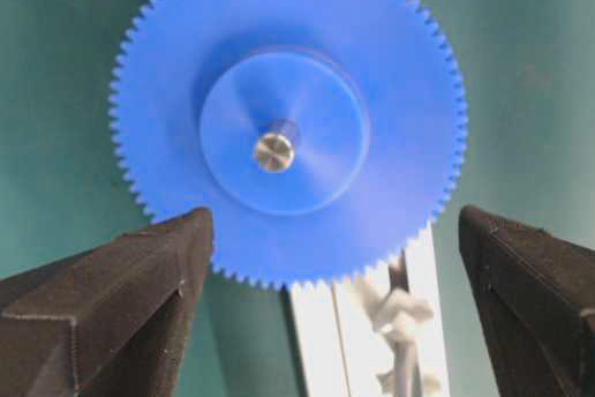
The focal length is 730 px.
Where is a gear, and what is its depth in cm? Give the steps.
Position in the image: (347, 53)
Opposite edges: (145, 4), (432, 220)
Size in the image = √((432 − 145)² + (220 − 4)²) = 359 px
Real size ≈ 11.7 cm
Distance = focal length × real size / size in the image = 730 × 11.7 / 359 = 23.8 cm
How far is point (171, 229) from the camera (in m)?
0.142
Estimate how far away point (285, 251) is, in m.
0.257
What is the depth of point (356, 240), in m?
0.255
